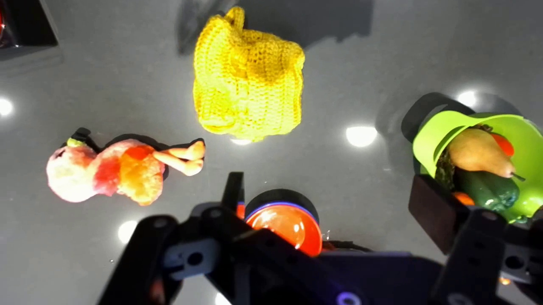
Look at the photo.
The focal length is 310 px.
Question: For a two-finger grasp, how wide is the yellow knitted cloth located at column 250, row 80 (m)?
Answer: It's about 0.159 m across.

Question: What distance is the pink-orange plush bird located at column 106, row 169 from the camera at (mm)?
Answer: It's about 442 mm away.

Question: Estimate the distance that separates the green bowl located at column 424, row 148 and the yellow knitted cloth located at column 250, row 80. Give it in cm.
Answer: Close to 26.4 cm.

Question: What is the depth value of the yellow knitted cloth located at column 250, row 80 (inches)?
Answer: Roughly 17.1 in.

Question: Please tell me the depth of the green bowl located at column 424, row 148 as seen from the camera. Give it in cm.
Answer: It's 44.4 cm away.

